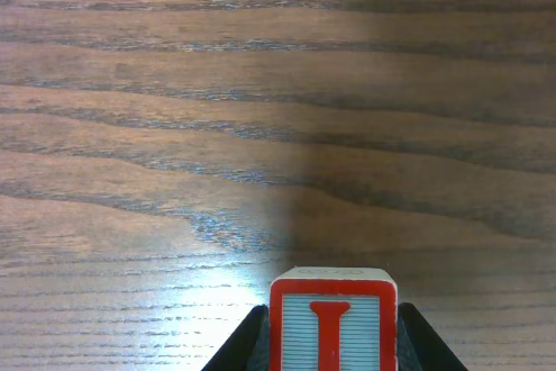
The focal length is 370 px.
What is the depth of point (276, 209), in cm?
11.4
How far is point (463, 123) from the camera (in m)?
0.110
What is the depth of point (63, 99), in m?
0.113
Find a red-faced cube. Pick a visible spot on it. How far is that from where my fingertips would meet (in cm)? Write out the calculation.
Where the fingertips would meet: pixel (326, 334), depth ≈ 9.5 cm
Red-faced cube: pixel (334, 304), depth ≈ 8.4 cm
Ahead = object depth − fingertip depth = 8.4 − 9.5 = -1.1 cm
Right of the fingertips ≈ 0.2 cm
Down from the fingertips ≈ -1.1 cm
Straight-line distance = √(ahead² + right² + down²) = √((-1.1)² + 0.2² + (-1.1)²) = 1.6 cm
